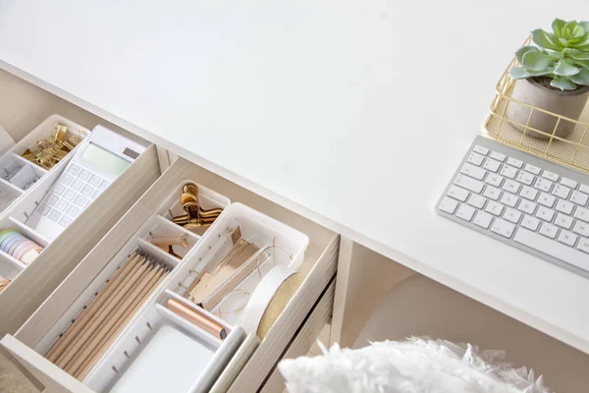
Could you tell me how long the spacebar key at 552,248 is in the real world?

close to 3.3 in

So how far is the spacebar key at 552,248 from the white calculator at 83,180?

Roughly 24.0 in.

